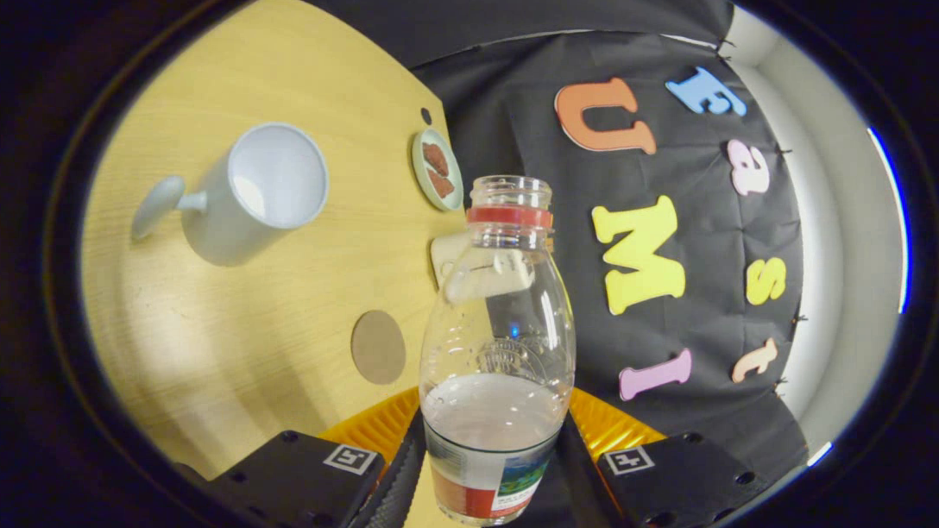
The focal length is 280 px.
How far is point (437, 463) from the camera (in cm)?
9.7
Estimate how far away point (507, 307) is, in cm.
9.0
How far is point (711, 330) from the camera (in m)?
0.778
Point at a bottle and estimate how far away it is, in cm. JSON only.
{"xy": [497, 361], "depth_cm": 8.8}
